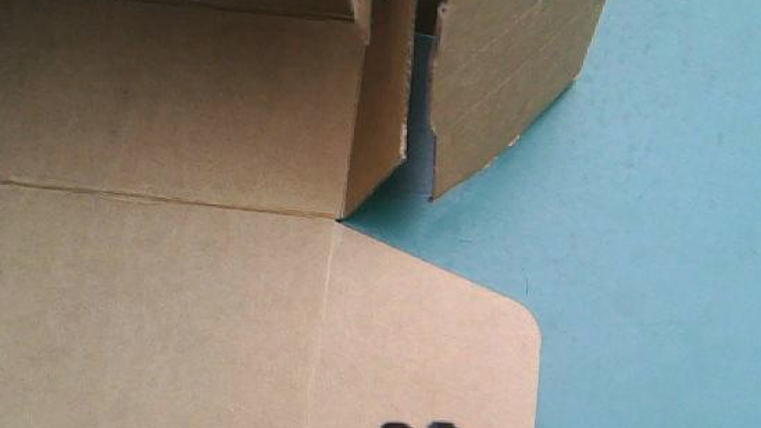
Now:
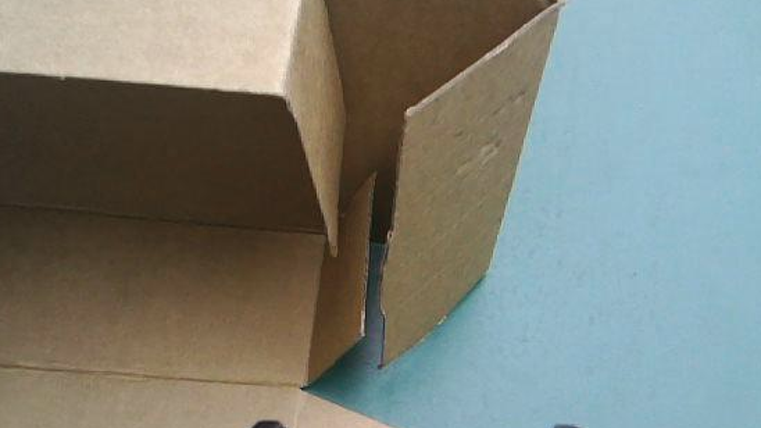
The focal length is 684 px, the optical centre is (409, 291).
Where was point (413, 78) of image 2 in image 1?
out of view
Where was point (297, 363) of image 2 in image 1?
[333, 190]
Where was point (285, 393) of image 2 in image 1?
[318, 226]
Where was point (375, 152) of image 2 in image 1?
out of view
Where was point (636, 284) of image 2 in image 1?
out of view
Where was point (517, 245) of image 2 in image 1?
[625, 34]
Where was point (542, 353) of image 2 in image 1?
[645, 182]
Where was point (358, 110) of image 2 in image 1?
out of view
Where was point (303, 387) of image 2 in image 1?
[339, 218]
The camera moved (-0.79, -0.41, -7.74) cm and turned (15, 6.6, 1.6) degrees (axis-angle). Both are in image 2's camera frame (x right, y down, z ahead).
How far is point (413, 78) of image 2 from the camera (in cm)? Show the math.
Match in image 1: out of view, so can't triangulate
Estimated depth ~ 32.4 cm
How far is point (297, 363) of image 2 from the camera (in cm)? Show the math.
Match in image 1: (333, 190)
Lens distortion: small
Corrected for the turn = (333, 190) rotated by (-15, -6.6, -1.6) degrees = (252, 373)
Shift in x = 252 - 297 = -45 px
Pixels from centre = 252 - 409 = -157 px
Depth = (focal length * move right - pixels from centre * move ahead) / shift = (684 * (-0.79) - (-157) * (-7.74)) / (-45) = (-540.36 - 1215.18) / (-45) = -1755.54 / (-45) = 39.0 cm
